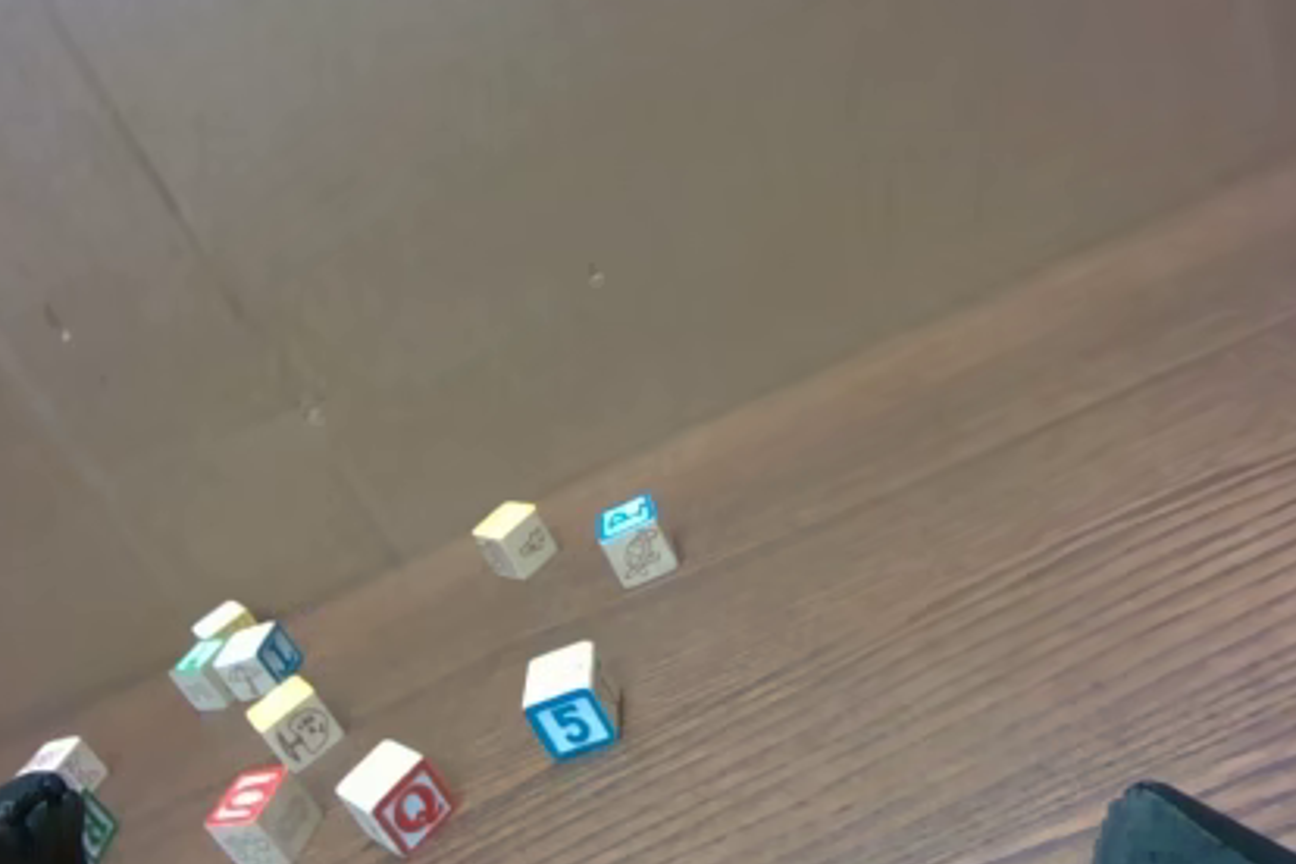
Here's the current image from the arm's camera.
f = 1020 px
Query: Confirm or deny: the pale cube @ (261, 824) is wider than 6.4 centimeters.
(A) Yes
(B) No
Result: (B)
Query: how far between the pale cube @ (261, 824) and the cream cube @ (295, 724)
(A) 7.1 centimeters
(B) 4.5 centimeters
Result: (A)
